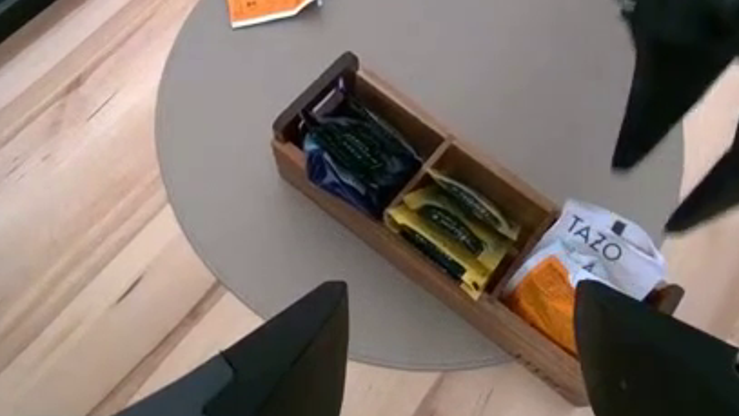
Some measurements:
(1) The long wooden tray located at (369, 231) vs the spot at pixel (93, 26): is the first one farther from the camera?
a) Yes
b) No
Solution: b)
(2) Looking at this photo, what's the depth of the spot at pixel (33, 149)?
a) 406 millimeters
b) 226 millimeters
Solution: a)
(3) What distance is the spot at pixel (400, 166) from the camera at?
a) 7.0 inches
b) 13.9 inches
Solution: b)
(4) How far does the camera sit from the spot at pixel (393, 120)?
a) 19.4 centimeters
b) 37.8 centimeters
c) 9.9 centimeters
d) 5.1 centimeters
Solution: b)
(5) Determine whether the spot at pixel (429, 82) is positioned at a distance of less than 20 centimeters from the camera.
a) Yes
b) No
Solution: b)
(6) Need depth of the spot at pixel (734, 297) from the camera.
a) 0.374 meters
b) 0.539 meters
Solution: a)
